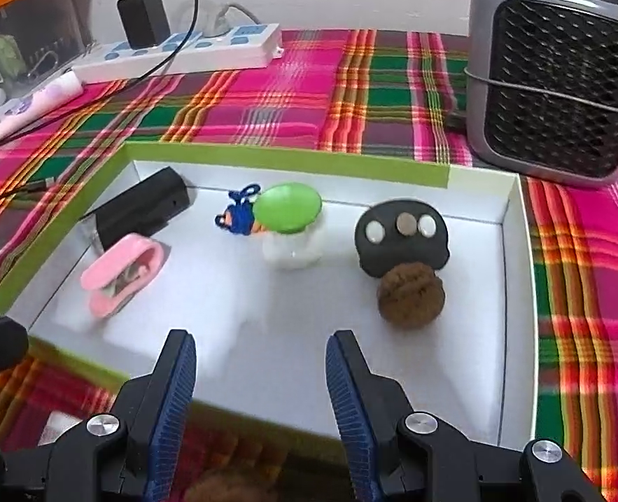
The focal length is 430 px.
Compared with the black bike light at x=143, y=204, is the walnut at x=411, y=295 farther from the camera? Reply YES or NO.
NO

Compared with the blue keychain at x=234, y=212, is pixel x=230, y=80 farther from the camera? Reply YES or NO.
YES

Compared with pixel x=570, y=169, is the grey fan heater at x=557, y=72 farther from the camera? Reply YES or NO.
NO

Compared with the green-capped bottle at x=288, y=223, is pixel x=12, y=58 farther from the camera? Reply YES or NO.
YES

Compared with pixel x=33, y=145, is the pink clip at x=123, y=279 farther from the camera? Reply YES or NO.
NO

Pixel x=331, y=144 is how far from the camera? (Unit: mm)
Measured from the camera, pixel x=331, y=144 is 288 mm away.

